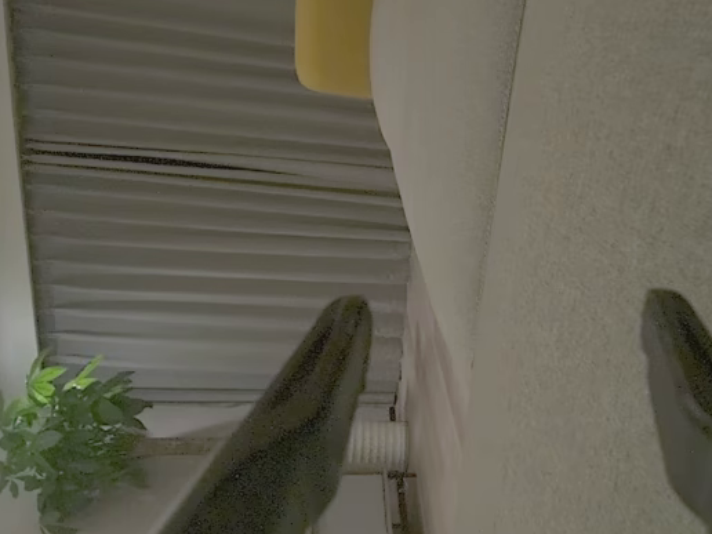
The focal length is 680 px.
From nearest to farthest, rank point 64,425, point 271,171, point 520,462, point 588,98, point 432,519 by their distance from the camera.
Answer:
1. point 588,98
2. point 520,462
3. point 432,519
4. point 64,425
5. point 271,171

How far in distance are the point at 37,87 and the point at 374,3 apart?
6.681ft

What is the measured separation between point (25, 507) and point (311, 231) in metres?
1.889

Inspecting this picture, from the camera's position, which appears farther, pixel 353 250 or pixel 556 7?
pixel 353 250

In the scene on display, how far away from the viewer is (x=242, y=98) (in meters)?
3.702

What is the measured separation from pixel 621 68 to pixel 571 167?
50 millimetres

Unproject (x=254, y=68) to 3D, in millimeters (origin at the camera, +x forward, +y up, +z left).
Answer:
(3646, 1018, 503)

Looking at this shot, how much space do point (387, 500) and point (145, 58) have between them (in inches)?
96.67

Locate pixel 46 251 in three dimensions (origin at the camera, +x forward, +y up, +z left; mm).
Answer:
(4027, 83, 1622)

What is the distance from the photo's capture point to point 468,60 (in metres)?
0.641

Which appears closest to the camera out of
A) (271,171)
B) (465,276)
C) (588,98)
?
(588,98)

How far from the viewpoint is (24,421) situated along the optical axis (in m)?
3.515

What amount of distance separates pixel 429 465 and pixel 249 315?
5.400 feet

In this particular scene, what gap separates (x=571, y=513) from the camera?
0.239 metres

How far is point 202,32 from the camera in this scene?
3.590 metres

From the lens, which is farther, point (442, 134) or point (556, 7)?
point (442, 134)

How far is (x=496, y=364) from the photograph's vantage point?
360 millimetres

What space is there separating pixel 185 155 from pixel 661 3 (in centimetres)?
378.0

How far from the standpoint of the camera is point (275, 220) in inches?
154.99

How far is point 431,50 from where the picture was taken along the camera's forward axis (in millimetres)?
846

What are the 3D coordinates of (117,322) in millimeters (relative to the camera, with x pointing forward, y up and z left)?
(4171, -310, 1307)

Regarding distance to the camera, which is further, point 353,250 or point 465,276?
point 353,250

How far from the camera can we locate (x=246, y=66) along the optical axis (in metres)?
3.642
